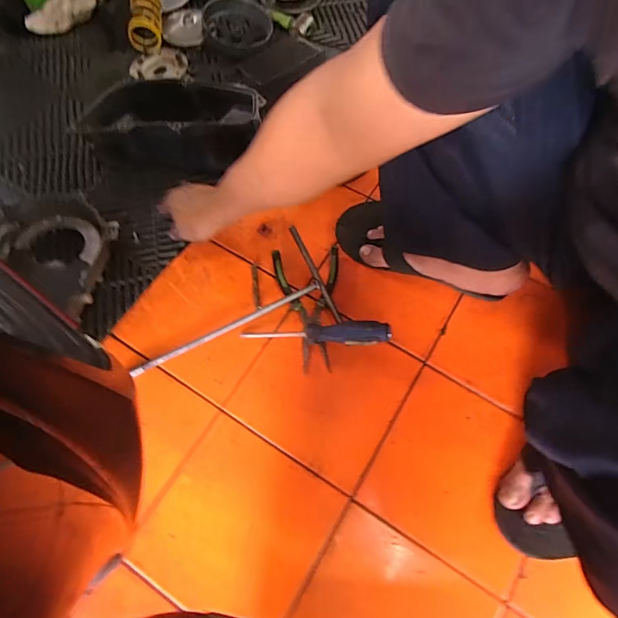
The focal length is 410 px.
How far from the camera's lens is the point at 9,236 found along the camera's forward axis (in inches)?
23.31

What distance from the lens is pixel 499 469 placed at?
1.664 ft

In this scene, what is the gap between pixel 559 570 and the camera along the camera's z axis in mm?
461

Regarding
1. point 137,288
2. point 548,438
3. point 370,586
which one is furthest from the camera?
point 137,288

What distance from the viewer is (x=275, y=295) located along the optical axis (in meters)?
0.596

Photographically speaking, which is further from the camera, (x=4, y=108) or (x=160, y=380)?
(x=4, y=108)

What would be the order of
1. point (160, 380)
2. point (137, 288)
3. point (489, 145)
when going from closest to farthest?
point (489, 145)
point (160, 380)
point (137, 288)

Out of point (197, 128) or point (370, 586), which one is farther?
point (197, 128)

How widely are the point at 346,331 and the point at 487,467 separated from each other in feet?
0.800

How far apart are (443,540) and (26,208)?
733 mm

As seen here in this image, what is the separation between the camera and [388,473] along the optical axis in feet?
1.680

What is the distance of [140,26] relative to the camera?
2.530 feet

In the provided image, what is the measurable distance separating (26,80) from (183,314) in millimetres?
623

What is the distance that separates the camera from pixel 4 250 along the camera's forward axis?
588 mm

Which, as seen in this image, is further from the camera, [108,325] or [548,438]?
[108,325]

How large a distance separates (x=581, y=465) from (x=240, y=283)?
47.7cm

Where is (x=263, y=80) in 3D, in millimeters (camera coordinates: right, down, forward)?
(-80, -406, 726)

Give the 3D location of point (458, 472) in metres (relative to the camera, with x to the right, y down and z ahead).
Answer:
(0.187, 0.204, 0.512)

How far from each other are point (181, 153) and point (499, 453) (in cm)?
62.1

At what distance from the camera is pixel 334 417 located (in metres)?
0.538

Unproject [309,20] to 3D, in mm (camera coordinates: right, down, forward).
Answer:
(1, -565, 801)

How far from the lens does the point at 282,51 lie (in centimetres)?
73.9

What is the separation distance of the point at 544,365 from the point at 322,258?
13.57 inches
